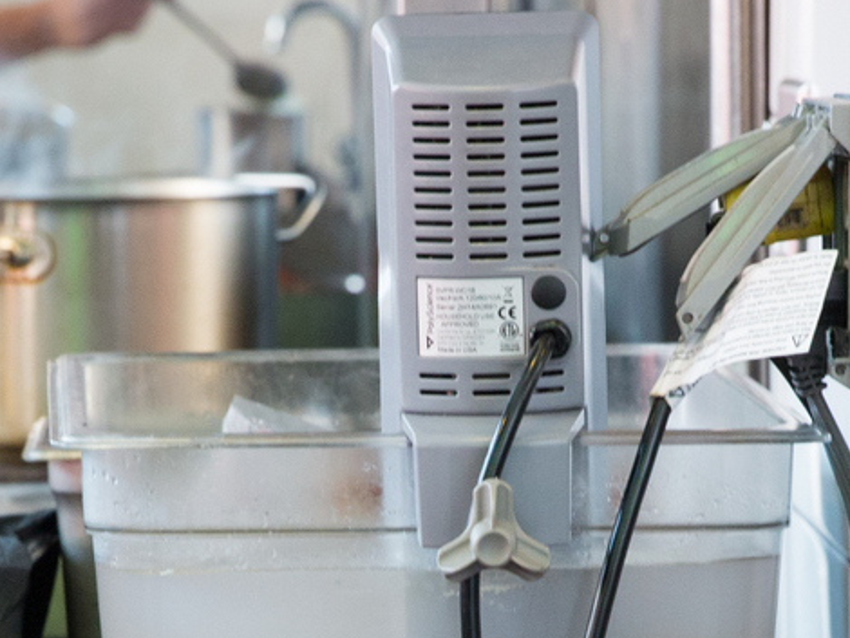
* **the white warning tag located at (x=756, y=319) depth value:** 877 mm
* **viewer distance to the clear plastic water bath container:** 942 mm
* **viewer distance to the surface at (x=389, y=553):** 937 mm
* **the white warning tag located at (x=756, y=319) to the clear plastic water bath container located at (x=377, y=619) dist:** 207 mm
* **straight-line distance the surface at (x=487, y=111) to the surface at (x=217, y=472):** 187 mm
